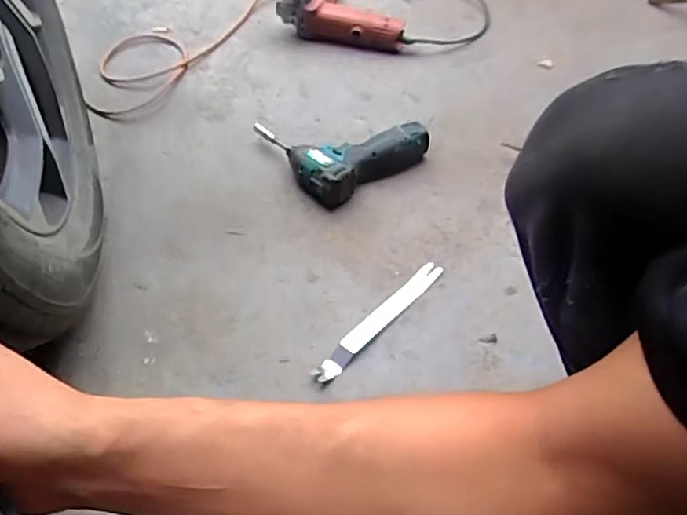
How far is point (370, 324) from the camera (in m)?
0.71
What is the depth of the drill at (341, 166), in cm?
91.8
